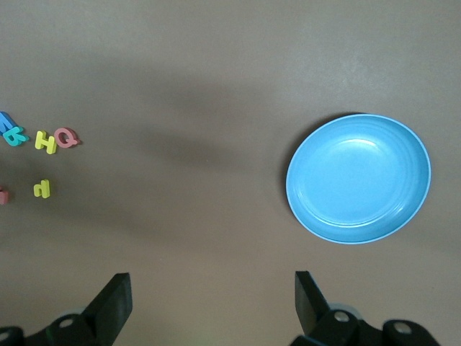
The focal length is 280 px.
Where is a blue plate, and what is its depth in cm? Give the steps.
Position in the image: (359, 174)
Edge pixels: (293, 211), (424, 146)
Span in the image = √((424 − 293)² + (211 − 146)²) = 146 px
Physical span ≈ 19.6 cm
Depth = focal length × physical span ÷ span in the image = 280 × 19.6 ÷ 146 = 37.6 cm
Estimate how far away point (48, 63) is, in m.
0.413
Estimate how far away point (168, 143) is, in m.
0.433
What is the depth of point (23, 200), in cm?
49.7
